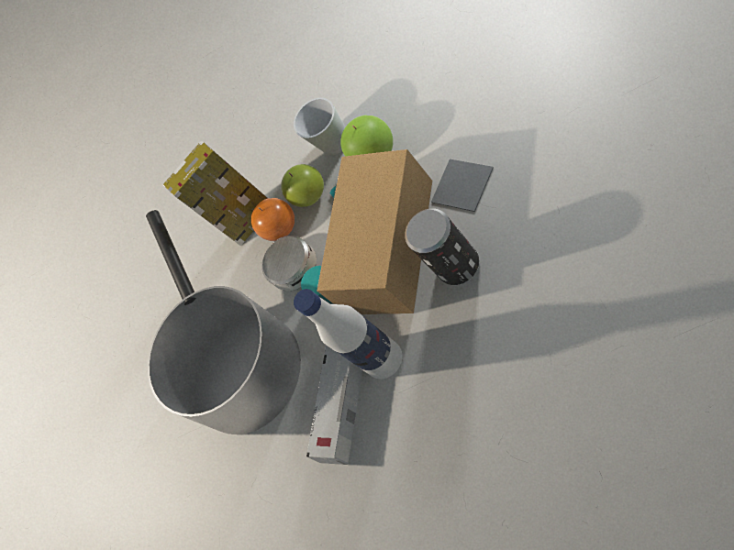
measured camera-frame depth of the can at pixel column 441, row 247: 1.20 metres
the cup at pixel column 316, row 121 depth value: 1.50 metres
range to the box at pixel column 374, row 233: 1.28 metres
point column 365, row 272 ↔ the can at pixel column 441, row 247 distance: 0.12 metres
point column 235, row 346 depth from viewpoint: 1.43 metres
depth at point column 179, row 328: 1.40 metres
